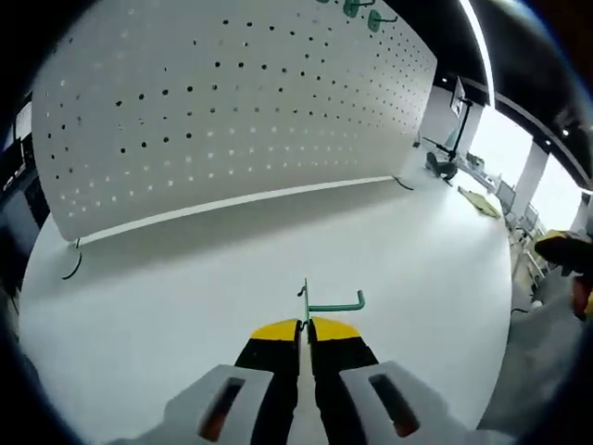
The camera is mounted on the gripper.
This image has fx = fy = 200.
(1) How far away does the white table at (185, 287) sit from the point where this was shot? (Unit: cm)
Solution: From the lens, the white table at (185, 287) is about 15.0 cm away.
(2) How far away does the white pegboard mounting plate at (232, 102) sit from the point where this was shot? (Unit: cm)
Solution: From the lens, the white pegboard mounting plate at (232, 102) is about 17.0 cm away.
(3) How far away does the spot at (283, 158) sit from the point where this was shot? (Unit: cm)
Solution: From the lens, the spot at (283, 158) is about 25.7 cm away.
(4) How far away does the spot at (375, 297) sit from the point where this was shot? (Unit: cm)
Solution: From the lens, the spot at (375, 297) is about 18.2 cm away.
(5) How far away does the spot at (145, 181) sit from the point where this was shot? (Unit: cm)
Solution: From the lens, the spot at (145, 181) is about 16.3 cm away.
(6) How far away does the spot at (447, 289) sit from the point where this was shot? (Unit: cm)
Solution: From the lens, the spot at (447, 289) is about 20.1 cm away.
